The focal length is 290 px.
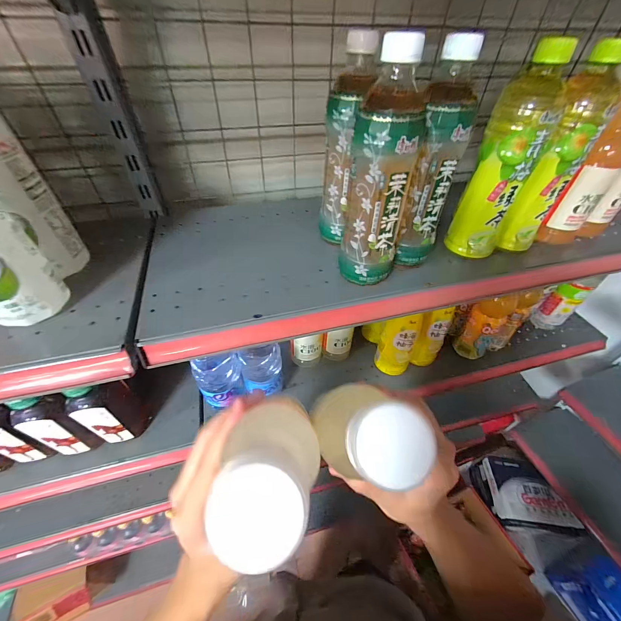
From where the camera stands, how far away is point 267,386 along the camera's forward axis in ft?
1.598

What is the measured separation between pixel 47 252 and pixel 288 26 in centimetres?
39.8

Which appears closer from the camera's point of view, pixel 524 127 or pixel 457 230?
pixel 524 127

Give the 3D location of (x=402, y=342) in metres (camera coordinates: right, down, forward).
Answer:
(0.164, 0.057, 0.510)

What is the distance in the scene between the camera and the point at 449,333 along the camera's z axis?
645 mm

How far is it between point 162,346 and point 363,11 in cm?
49.0

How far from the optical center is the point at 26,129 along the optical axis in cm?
36.8

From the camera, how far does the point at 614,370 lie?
0.989 metres

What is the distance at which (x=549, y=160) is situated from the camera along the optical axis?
1.074ft

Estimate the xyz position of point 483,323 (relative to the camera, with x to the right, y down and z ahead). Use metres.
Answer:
(0.326, 0.024, 0.540)

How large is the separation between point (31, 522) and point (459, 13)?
77.15 inches

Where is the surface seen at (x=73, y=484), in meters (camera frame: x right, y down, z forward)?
(-0.456, 0.336, 0.550)

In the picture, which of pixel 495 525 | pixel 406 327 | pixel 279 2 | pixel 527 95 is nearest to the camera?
pixel 527 95

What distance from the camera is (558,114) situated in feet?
0.899

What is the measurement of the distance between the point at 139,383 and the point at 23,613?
1.304 metres

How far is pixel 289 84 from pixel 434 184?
26.6 centimetres

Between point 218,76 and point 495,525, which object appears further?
point 495,525

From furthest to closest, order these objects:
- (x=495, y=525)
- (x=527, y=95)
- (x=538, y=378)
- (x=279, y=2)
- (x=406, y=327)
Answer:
1. (x=538, y=378)
2. (x=495, y=525)
3. (x=406, y=327)
4. (x=279, y=2)
5. (x=527, y=95)

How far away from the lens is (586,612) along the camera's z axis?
0.991 m

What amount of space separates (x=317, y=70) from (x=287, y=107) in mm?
61

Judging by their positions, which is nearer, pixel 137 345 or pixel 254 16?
pixel 137 345

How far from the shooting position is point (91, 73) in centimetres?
32.0

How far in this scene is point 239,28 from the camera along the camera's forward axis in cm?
35.2
